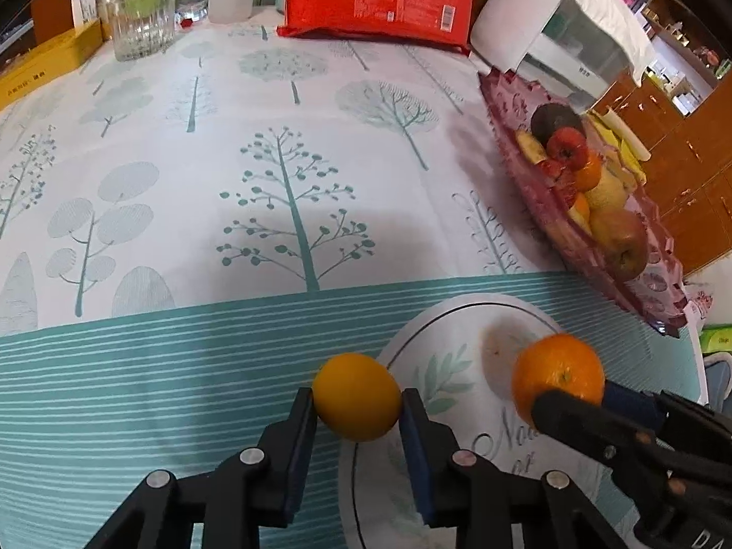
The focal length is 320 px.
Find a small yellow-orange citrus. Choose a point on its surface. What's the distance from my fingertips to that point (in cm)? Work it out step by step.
Where the fingertips would meet: at (352, 400), depth ~ 13.1 cm
Small yellow-orange citrus: at (357, 395), depth ~ 10.6 cm
Ahead = object depth - fingertip depth = 10.6 - 13.1 = -2.5 cm
Right of the fingertips ~ 0.2 cm
Down from the fingertips ~ -0.9 cm
Straight-line distance = sqrt(ahead**2 + right**2 + down**2) = sqrt((-2.5)**2 + 0.2**2 + (-0.9)**2) = 2.7 cm
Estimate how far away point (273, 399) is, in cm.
13.2
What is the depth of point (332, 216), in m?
0.171
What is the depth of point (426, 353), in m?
0.157
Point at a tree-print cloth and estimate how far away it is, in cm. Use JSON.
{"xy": [200, 186], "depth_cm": 15.7}
